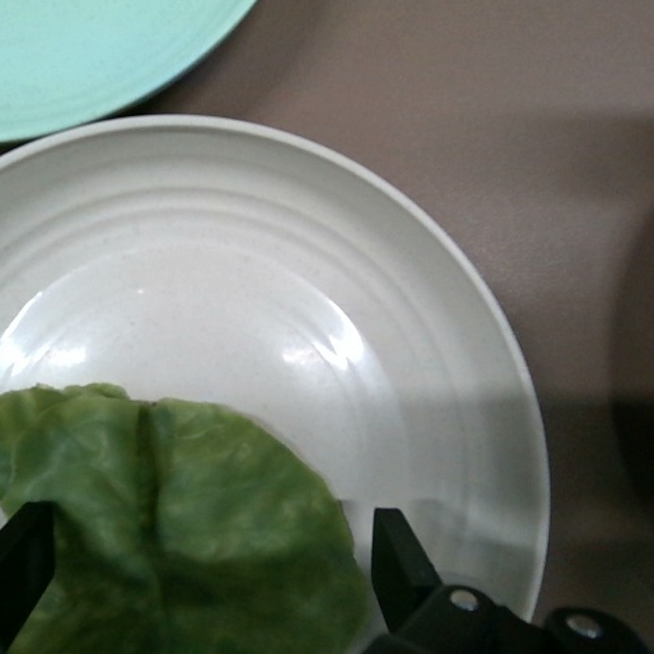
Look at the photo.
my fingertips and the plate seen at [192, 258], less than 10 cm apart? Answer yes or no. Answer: yes
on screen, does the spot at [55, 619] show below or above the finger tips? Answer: below
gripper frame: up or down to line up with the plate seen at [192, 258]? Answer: up
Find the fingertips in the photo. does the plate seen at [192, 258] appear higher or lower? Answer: higher
